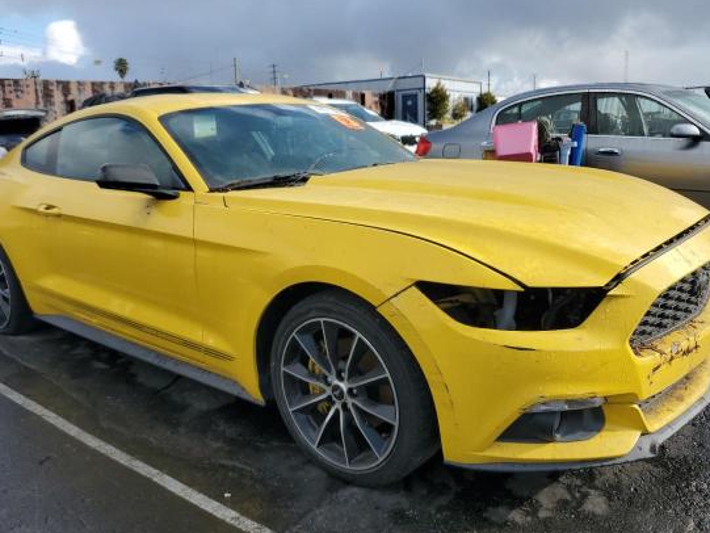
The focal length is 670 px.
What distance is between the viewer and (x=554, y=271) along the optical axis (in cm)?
213

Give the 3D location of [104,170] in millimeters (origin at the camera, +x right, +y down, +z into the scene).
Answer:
(-1139, -438, 3051)

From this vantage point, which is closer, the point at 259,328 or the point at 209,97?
the point at 259,328

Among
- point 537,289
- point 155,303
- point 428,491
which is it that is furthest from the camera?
point 155,303

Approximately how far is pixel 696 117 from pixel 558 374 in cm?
466

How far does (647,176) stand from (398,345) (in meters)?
4.48

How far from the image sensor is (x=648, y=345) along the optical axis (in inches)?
89.4

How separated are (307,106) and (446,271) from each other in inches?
84.4

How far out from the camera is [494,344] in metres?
2.11

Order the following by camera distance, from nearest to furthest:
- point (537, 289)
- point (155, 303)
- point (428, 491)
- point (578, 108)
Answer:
1. point (537, 289)
2. point (428, 491)
3. point (155, 303)
4. point (578, 108)

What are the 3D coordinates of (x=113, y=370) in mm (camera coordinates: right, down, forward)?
(-1410, 609, 3919)

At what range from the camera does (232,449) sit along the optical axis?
296 cm

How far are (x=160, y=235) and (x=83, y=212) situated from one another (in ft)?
2.43

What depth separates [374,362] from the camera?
246cm

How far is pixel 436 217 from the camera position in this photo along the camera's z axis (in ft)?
7.75

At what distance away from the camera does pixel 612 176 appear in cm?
328

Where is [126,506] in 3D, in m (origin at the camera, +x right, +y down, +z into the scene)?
(-0.87, 0.92, 2.57)

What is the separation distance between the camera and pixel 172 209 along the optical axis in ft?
9.92

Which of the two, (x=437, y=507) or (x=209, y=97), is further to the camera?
(x=209, y=97)

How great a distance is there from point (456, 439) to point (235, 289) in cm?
109

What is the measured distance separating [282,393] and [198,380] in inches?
20.4

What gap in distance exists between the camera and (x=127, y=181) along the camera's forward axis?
9.87 feet

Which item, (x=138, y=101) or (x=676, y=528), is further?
(x=138, y=101)
